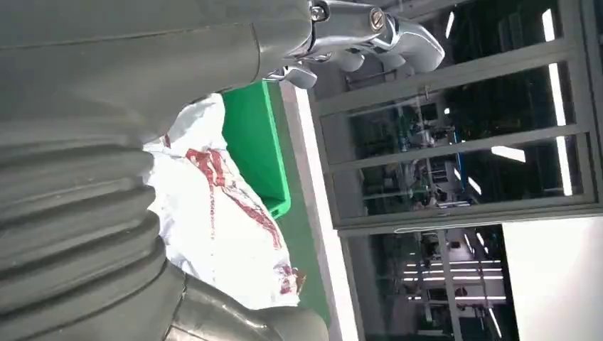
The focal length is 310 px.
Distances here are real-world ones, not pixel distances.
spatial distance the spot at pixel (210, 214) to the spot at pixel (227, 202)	2.5 centimetres
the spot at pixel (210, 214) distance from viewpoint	23.0 centimetres
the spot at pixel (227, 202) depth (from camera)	25.3 centimetres
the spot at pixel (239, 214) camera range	26.1 centimetres
